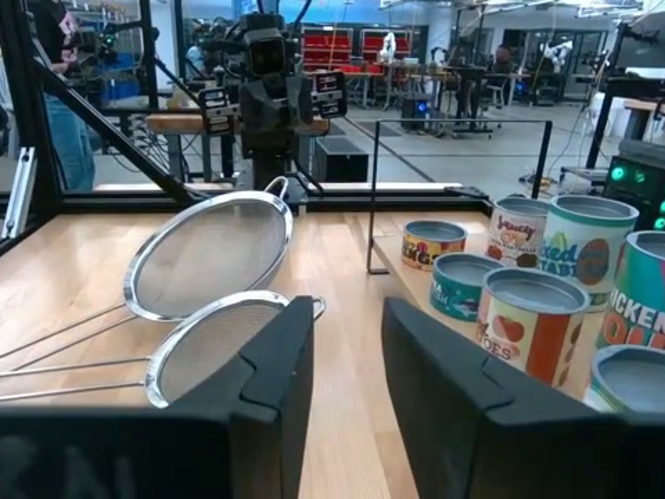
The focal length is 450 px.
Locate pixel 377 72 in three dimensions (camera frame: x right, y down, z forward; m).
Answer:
(0.452, -1.807, 4.612)

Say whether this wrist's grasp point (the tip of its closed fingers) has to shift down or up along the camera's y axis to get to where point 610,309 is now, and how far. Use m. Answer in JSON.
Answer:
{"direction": "down", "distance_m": 0.026}

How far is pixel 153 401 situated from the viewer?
11.80 inches

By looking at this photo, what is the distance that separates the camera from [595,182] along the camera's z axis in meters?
3.431

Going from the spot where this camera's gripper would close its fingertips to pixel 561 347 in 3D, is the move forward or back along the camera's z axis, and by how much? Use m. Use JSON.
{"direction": "forward", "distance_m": 0.154}

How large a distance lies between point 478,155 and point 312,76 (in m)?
3.840

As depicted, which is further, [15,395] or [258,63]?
[258,63]

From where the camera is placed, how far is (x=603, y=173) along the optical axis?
3.465m

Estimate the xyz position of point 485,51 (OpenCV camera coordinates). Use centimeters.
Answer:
(156.2, -202.6, 468.4)

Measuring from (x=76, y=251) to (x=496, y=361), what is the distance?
61.7 centimetres

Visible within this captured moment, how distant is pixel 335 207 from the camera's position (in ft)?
2.496

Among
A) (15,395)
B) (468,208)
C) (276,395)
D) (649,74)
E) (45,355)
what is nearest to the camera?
(276,395)

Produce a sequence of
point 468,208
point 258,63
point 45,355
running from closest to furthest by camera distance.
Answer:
1. point 45,355
2. point 258,63
3. point 468,208

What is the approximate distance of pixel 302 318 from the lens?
9.8 centimetres

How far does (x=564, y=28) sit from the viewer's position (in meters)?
4.675

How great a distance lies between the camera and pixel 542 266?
41.7 centimetres

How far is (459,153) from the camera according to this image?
4.249 meters

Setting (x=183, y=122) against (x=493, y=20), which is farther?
(x=493, y=20)

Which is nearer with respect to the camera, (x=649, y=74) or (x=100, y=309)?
(x=100, y=309)

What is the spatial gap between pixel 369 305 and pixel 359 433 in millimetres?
179

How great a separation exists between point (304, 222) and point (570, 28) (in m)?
5.152

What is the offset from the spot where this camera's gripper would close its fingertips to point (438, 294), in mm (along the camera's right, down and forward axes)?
(82, 18, 260)

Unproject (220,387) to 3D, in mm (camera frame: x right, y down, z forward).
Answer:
(-16, 20, 63)

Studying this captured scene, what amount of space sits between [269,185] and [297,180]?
4.35 inches

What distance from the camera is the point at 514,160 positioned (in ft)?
13.080

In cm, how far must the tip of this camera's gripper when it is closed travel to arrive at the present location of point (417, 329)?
2.4

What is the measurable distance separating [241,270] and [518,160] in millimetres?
3995
